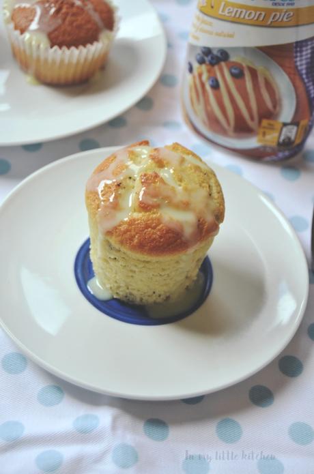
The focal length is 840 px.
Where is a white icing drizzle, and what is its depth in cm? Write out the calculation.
Pixel: (150, 191)
Edges: (90, 178), (210, 205)
Size in pixels = sqrt((210 - 90)**2 + (205 - 178)**2) = 123 px
True size ~ 5.8 cm
Depth = focal length * true size / size in pixels = 840 * 5.8 / 123 = 39.6 cm
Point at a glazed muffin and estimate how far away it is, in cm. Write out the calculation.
Pixel: (151, 220)
Edges: (134, 302), (168, 145)
Size in pixels = sqrt((168 - 134)**2 + (302 - 145)**2) = 161 px
True size ~ 7.6 cm
Depth = focal length * true size / size in pixels = 840 * 7.6 / 161 = 39.7 cm
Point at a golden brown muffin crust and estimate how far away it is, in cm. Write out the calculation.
Pixel: (148, 212)
Edges: (89, 212), (223, 200)
Size in pixels = sqrt((223 - 89)**2 + (212 - 200)**2) = 135 px
True size ~ 6.2 cm
Depth = focal length * true size / size in pixels = 840 * 6.2 / 135 = 38.6 cm
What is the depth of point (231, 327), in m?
0.41
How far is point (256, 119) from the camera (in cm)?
49.5
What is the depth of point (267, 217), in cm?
45.9
